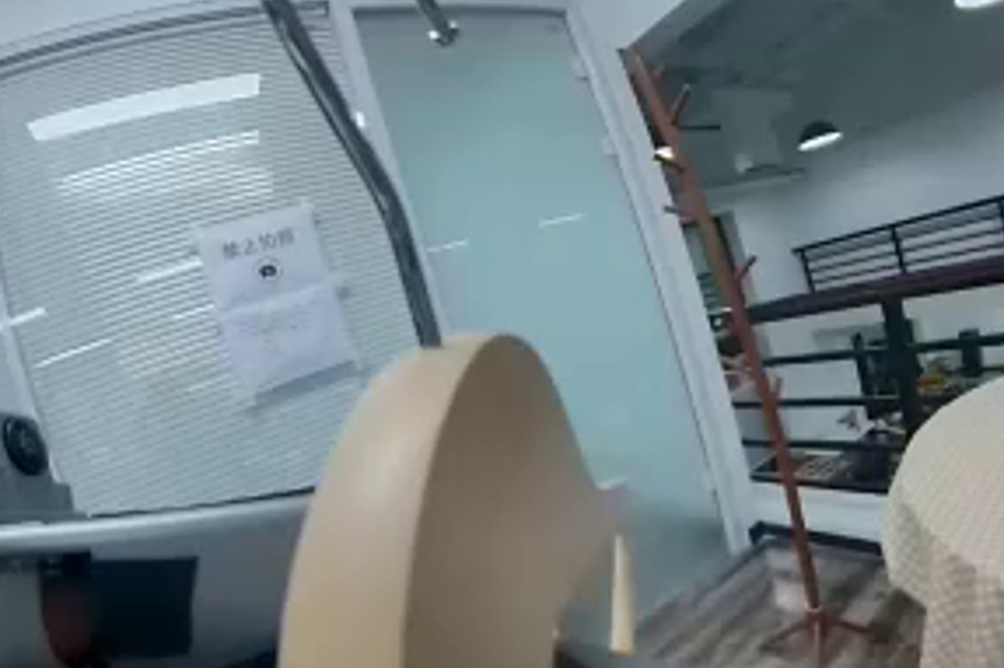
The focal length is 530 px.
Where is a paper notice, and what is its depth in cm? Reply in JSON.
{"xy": [278, 313], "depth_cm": 140.6}
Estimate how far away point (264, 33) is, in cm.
143.2
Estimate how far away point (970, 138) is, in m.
5.267
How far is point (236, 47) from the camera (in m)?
1.392
